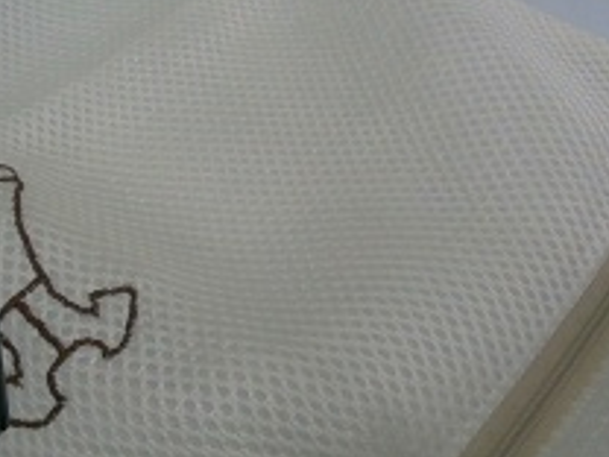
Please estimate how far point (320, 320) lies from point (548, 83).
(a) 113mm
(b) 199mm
a

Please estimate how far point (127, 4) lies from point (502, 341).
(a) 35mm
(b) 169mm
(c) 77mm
b

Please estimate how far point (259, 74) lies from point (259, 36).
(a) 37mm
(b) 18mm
b

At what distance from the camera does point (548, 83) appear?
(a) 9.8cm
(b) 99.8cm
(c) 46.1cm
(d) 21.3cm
d

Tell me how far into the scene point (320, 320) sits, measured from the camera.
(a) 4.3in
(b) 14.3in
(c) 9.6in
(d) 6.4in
d

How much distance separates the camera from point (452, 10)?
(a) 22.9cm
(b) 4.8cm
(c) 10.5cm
a

